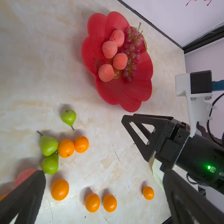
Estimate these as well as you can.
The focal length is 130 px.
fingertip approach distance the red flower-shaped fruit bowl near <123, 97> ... 11 in
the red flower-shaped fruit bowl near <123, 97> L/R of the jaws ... right
